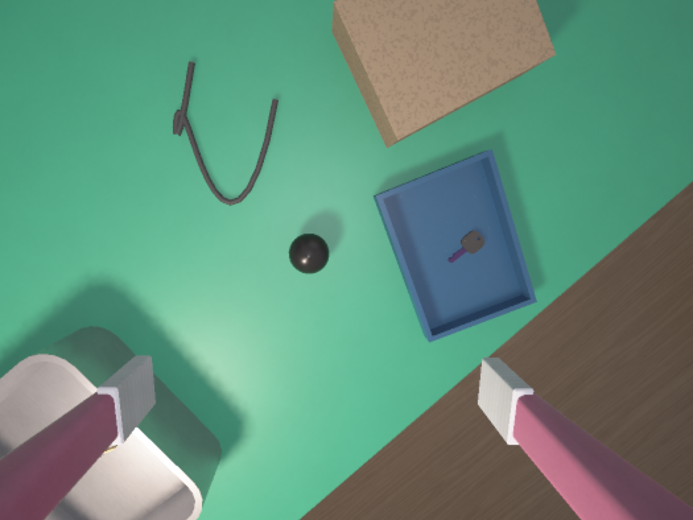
The camera is separated from the key @ [469, 244] by 15.8 inches.
The 3D distance between the bin @ [110, 494] and the ball @ [309, 254] comes to 14.6 inches.
Of the bin @ [110, 494] and the box @ [437, 38], the more distant from the viewpoint is the bin.
